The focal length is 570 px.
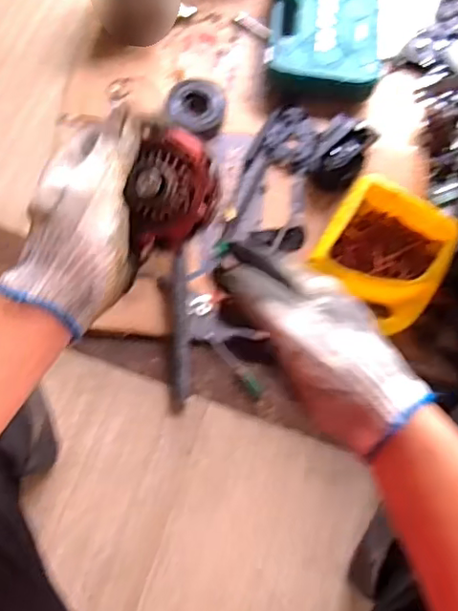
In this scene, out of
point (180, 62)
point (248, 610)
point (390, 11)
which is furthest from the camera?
point (390, 11)

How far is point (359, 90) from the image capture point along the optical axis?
39.89 inches

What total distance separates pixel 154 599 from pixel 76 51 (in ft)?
3.047

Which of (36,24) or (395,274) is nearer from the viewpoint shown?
(395,274)

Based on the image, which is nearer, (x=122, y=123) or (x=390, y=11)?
(x=122, y=123)

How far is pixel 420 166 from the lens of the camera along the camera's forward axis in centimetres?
96.6

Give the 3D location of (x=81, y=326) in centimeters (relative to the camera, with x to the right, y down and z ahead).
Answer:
(-9.2, 1.3, 36.3)

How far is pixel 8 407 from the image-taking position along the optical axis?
1.160ft

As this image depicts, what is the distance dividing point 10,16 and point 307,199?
69.4 centimetres

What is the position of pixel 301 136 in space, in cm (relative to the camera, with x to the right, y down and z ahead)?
(12.8, -29.8, 98.9)

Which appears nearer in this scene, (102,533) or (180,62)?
(102,533)

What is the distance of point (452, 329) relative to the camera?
89.5 cm

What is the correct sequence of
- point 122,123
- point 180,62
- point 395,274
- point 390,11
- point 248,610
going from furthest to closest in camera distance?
point 390,11 → point 180,62 → point 395,274 → point 248,610 → point 122,123

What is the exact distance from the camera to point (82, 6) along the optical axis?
3.516 feet

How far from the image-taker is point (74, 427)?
0.866 metres

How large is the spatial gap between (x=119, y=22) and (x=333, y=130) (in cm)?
41.9

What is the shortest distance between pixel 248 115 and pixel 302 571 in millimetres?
738

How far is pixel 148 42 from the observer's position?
3.425 ft

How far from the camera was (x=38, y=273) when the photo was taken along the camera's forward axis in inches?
13.20

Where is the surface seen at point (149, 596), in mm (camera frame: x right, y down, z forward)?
(-107, 393, 821)

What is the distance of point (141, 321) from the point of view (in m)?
0.903

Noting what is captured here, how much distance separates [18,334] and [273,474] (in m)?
0.606

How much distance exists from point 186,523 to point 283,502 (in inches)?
5.54
